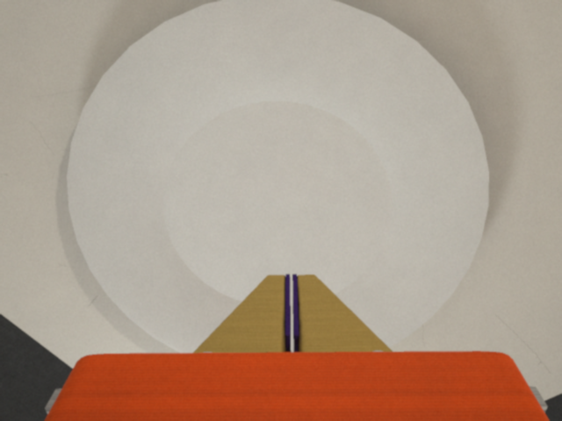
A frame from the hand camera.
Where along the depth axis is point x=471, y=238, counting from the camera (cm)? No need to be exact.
About 23 centimeters.
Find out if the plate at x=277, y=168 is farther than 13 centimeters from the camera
Yes.
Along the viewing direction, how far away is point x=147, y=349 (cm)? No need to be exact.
About 29 centimeters.
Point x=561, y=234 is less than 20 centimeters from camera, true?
No.
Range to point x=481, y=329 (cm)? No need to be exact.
About 28 centimeters.
